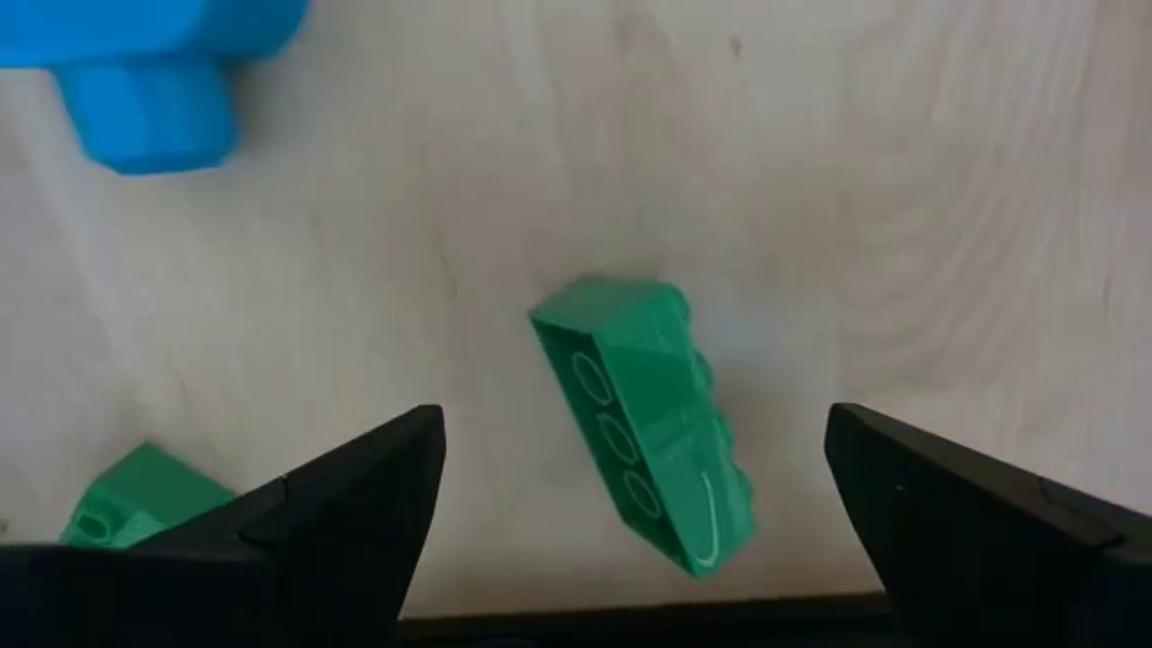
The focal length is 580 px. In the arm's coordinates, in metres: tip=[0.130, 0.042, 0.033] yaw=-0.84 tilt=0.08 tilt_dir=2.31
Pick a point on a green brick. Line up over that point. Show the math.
Green brick: at (647, 418)
Where the gripper would land: (634, 407)
Offset right in the image ≈ 0.003 m
Offset up in the image ≈ -0.003 m
Image right, in the arm's axes = (cos(yaw), sin(yaw)) = (cos(-0.84), sin(-0.84)) = (0.667, -0.745)
Image up, in the arm's axes = (-sin(yaw), cos(yaw)) = (0.745, 0.667)
Move = offset right * image right + offset up * image up = 0.003 * (0.667, -0.745) + (-0.003) * (0.745, 0.667) = (0.000, -0.004) m
New position = tip + move = (0.130, 0.042) + (0.000, -0.004) = (0.130, 0.038) m
Length of the move = sqrt(0.000^2 + (-0.004)^2) = 0.004 m
Lined up to begin with (within 0.02 m)? 0.004 < 0.02, so yes
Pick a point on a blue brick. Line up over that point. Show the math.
Blue brick: at (164, 71)
Where the gripper would land: (634, 407)
Offset right in the image ≈ -0.085 m
Offset up in the image ≈ 0.063 m
Image right, in the arm's axes = (cos(yaw), sin(yaw)) = (cos(-0.84), sin(-0.84)) = (0.667, -0.745)
Image up, in the arm's axes = (-sin(yaw), cos(yaw)) = (0.745, 0.667)
Move = offset right * image right + offset up * image up = -0.085 * (0.667, -0.745) + 0.063 * (0.745, 0.667) = (-0.010, 0.105) m
New position = tip + move = (0.130, 0.042) + (-0.010, 0.105) = (0.120, 0.147) m
Length of the move = sqrt((-0.010)^2 + 0.105^2) = 0.105 m
Lined up to begin with (within 0.02 m)? 0.105 >= 0.02, so no
